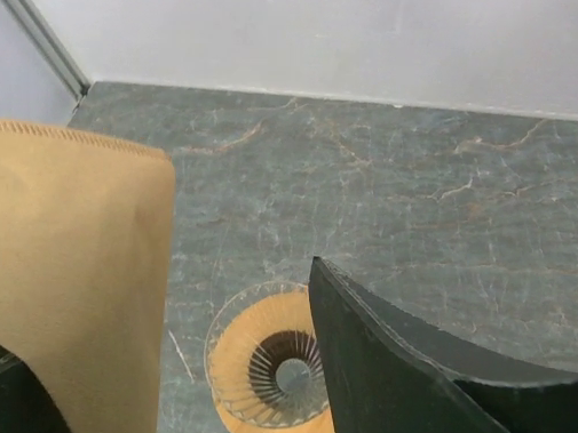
Along the viewing direction, how far away is the surface at (372, 97)?
=> About 67 cm.
is the surface at (365, 207) more distant from the lens than the surface at (48, 339)
=> Yes.
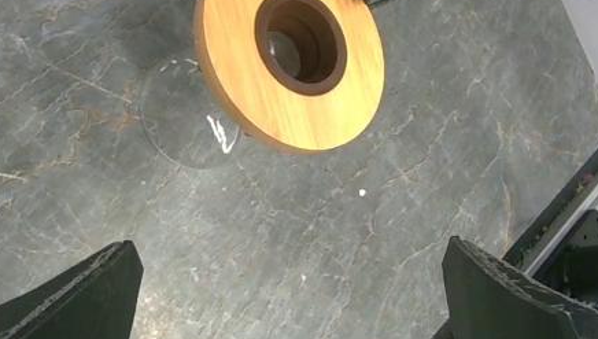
Along the viewing direction, how far away is the surface at (506, 213)?
=> About 64 cm.
is the surface at (100, 202) more distant from the lens than the surface at (325, 314)
=> No.
